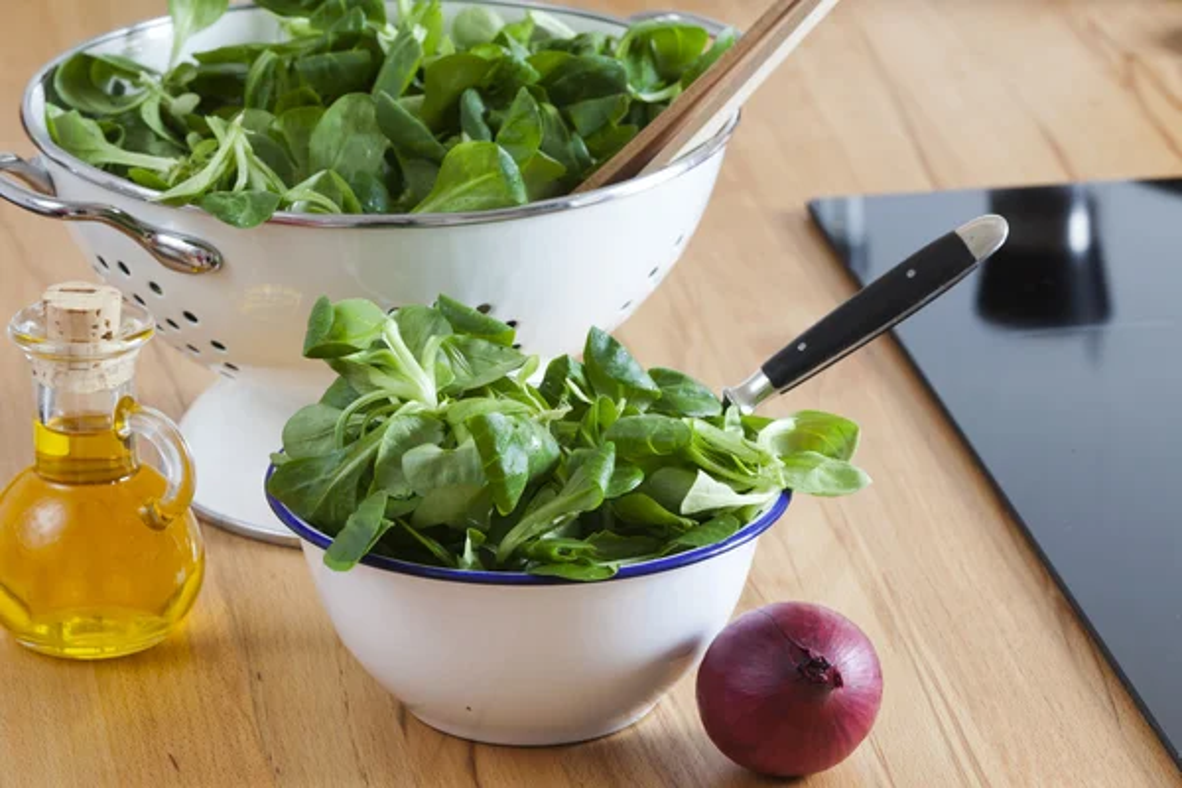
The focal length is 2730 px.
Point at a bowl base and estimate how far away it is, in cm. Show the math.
Pixel: (530, 735)
Opposite edges: (420, 722), (655, 708)
Size in pixels = sqrt((655 - 420)^2 + (722 - 708)^2) = 235 px
True size ≈ 8.4 cm
Depth = focal length * true size / size in pixels = 2730 * 8.4 / 235 = 97.6 cm
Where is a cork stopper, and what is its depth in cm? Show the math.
Pixel: (83, 339)
Opposite edges: (77, 282), (87, 393)
Size in pixels = sqrt((87 - 77)^2 + (393 - 282)^2) = 111 px
True size ≈ 4.0 cm
Depth = focal length * true size / size in pixels = 2730 * 4.0 / 111 = 98.4 cm
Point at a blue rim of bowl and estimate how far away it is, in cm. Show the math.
Pixel: (538, 580)
Opposite edges: (294, 532), (787, 509)
Size in pixels = sqrt((787 - 294)^2 + (532 - 509)^2) = 494 px
True size ≈ 17.0 cm
Depth = focal length * true size / size in pixels = 2730 * 17.0 / 494 = 93.9 cm
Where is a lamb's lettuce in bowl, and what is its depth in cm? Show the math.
Pixel: (528, 450)
Opposite edges: (286, 426), (865, 479)
Size in pixels = sqrt((865 - 286)^2 + (479 - 426)^2) = 581 px
True size ≈ 20.0 cm
Depth = focal length * true size / size in pixels = 2730 * 20.0 / 581 = 94.0 cm
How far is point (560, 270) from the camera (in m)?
1.078
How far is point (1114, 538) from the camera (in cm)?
109.9
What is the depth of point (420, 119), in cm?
112.3
